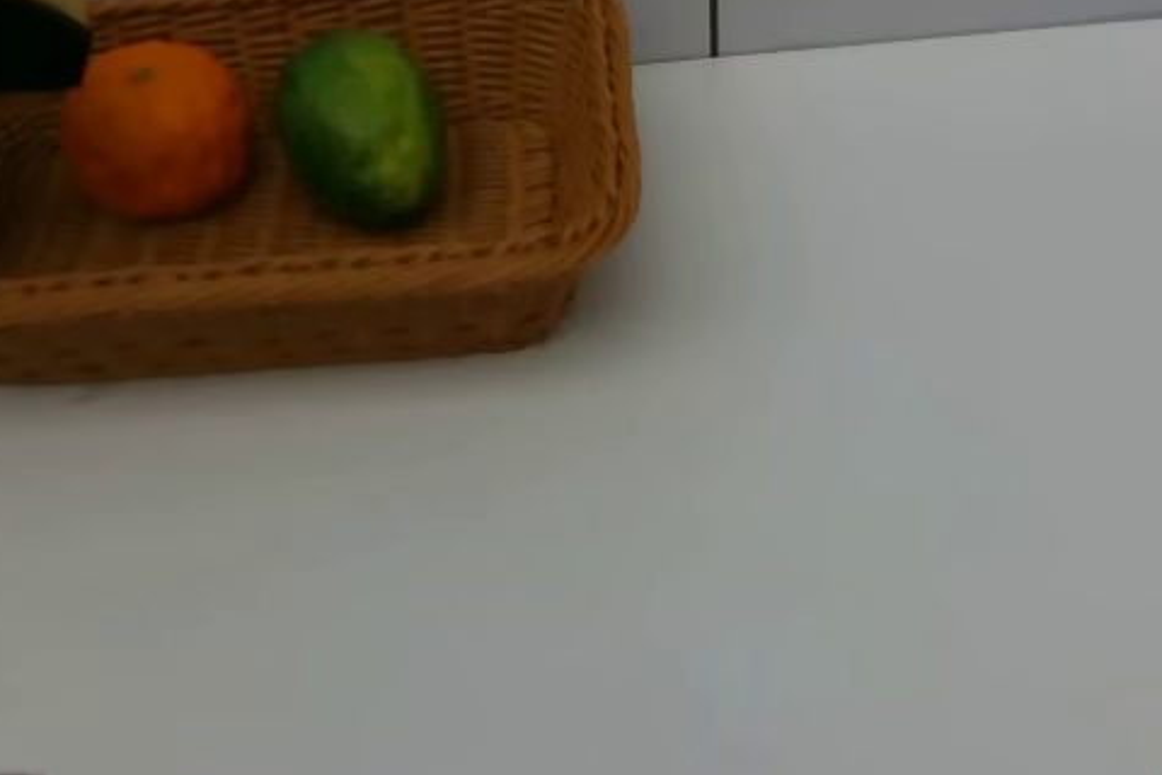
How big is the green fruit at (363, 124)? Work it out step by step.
Actual size ~ 7.6 cm
Edge pixels: (363, 32), (363, 226)
Size in the image = 226 - 32 = 194 px
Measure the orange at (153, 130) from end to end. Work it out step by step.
Actual size ~ 7.2 cm
Edge pixels: (64, 130), (250, 130)
Size in the image = 250 - 64 = 186 px
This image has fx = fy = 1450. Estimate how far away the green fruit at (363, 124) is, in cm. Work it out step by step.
Depth = focal length * actual size / size in the image = 1450 * 7.6 / 194 = 56.8 cm
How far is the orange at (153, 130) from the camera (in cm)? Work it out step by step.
Depth = focal length * actual size / size in the image = 1450 * 7.2 / 186 = 56.1 cm
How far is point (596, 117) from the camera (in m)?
0.535
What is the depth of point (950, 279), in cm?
54.7
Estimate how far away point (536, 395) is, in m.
0.522
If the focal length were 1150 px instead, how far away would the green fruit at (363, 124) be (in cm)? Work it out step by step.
Depth = focal length * actual size / size in the image = 1150 * 7.6 / 194 = 45.1 cm
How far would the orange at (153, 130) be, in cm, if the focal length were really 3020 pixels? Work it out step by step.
Depth = focal length * actual size / size in the image = 3020 * 7.2 / 186 = 116.9 cm
